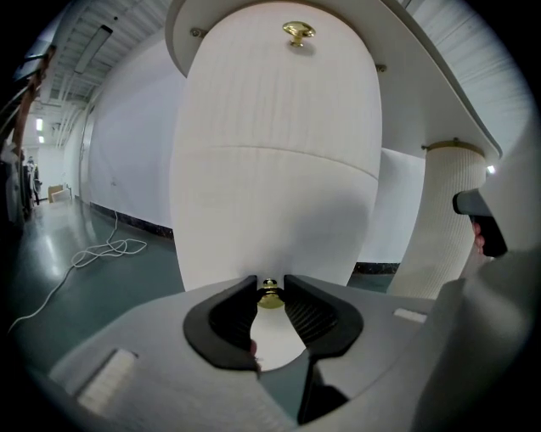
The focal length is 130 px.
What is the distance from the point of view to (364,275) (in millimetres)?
673

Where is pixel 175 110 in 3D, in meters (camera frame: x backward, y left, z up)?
(-0.582, 0.625, 0.698)

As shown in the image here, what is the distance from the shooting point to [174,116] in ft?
1.944

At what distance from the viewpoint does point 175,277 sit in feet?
1.776

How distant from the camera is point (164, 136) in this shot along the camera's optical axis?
63.0 centimetres

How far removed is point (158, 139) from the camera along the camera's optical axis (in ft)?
2.095

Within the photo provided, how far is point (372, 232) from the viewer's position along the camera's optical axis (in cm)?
62.5

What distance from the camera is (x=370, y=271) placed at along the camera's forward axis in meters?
0.669

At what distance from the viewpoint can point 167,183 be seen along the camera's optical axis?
707 mm

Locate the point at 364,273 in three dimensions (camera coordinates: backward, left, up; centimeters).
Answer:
(-67.5, -60.4, -37.0)

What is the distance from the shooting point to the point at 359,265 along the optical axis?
66.8 cm
